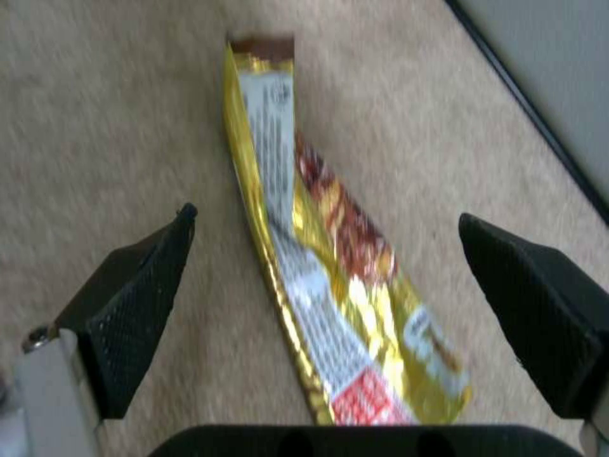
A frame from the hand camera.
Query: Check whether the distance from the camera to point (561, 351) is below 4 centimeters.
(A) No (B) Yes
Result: A
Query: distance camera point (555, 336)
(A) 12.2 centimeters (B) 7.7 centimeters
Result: B
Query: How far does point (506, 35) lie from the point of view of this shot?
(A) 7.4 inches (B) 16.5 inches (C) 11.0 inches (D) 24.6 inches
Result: B
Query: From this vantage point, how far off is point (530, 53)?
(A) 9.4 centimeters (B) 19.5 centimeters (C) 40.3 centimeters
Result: C
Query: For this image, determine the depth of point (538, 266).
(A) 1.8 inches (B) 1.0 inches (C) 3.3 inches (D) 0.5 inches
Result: C
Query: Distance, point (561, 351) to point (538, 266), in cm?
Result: 1.8 centimeters.
